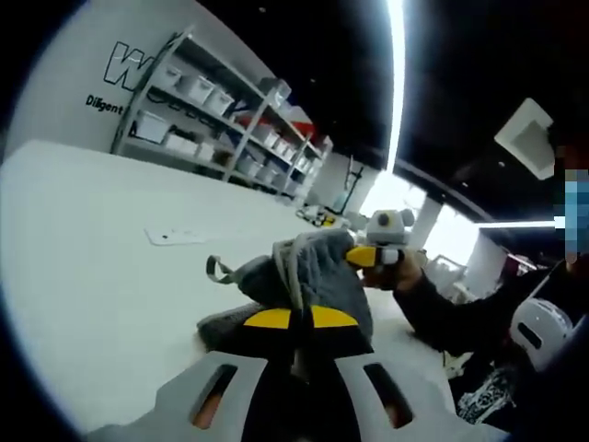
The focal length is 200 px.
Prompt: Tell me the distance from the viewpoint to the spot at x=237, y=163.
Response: approx. 9.9 ft

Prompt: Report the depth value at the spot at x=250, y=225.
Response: approx. 2.0 ft

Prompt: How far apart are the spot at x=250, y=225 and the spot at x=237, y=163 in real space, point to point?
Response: approx. 9.0 ft

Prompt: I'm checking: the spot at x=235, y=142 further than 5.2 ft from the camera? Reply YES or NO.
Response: YES

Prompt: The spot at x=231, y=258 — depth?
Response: approx. 1.2 ft

